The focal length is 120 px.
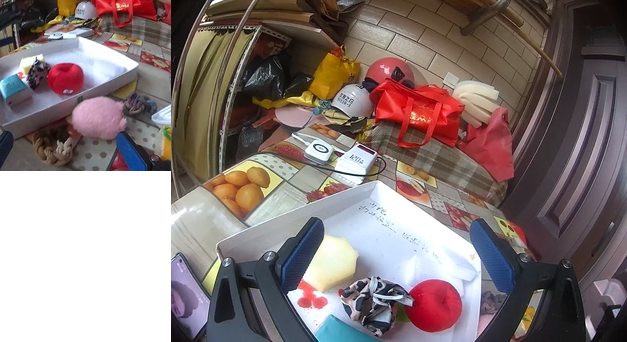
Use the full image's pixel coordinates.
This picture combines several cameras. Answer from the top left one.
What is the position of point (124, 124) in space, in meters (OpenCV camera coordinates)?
(0.052, 0.049, 0.149)

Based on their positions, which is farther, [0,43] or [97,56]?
[97,56]

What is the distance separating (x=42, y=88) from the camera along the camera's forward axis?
23.8cm

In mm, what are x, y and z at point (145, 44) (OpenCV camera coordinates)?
(293, -197, 524)

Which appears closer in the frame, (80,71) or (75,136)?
(75,136)

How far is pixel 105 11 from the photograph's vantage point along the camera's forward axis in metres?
0.646

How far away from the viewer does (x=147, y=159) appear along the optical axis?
6.7cm

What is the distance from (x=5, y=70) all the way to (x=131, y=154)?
0.356m

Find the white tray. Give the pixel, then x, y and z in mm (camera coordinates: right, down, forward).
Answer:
(108,82), at (39, -5, 208)

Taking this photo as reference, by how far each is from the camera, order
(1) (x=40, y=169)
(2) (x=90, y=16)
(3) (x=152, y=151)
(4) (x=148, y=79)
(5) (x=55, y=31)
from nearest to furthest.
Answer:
(1) (x=40, y=169), (3) (x=152, y=151), (4) (x=148, y=79), (5) (x=55, y=31), (2) (x=90, y=16)

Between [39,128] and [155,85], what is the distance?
0.274m

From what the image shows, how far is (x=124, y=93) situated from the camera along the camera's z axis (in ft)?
0.809

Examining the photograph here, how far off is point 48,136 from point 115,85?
0.153m

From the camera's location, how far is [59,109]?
0.553ft

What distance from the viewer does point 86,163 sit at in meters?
0.134

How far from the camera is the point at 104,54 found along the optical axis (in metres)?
0.343

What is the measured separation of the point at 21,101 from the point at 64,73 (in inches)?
3.78

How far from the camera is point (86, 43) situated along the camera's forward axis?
15.26 inches
